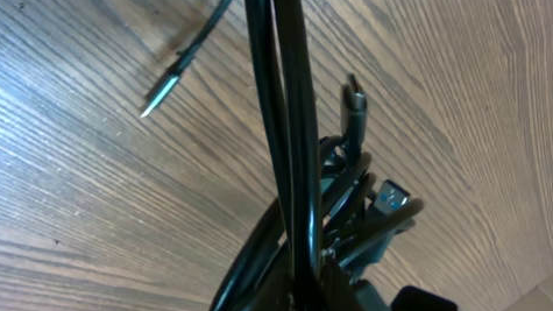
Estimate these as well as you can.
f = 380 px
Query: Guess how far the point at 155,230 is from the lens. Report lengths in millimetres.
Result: 306 millimetres
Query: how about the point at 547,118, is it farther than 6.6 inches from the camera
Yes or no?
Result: yes
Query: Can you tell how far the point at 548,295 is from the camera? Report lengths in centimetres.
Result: 73.3 centimetres
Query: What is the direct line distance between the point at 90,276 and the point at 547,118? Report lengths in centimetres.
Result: 48.4 centimetres
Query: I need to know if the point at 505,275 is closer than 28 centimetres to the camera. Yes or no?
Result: no
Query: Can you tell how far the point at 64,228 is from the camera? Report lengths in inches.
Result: 11.0 inches
